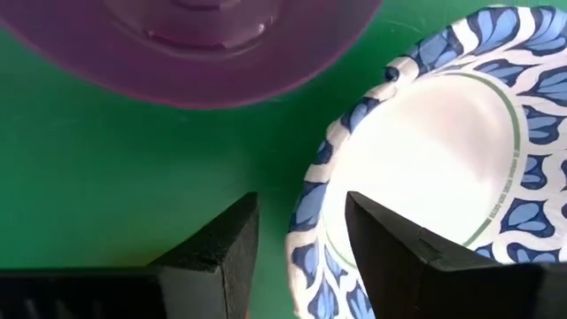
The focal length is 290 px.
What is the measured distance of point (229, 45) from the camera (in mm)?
114

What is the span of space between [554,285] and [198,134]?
0.391ft

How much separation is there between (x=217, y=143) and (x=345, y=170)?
6.2 cm

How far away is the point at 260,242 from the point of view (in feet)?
0.49

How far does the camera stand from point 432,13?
0.14 metres

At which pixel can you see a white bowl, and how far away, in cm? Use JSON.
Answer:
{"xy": [434, 168], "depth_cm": 15.0}

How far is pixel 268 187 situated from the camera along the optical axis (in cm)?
14.2

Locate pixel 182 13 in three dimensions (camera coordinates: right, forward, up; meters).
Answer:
(-0.037, 0.106, 0.054)

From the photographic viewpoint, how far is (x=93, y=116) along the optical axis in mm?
116

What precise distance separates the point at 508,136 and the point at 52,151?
0.695ft

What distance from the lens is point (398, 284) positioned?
7.1 cm

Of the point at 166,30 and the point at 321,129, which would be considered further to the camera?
the point at 321,129

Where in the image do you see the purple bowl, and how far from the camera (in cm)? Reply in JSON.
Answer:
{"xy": [190, 40], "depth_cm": 11.0}

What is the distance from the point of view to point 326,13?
4.57 inches

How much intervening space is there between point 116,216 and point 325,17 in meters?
0.13

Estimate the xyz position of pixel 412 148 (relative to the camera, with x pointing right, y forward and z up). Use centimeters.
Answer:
(6.5, 14.4, 0.6)

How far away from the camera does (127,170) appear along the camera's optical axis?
0.416 ft

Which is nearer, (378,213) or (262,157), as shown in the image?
(378,213)

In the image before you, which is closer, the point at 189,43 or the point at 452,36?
the point at 452,36
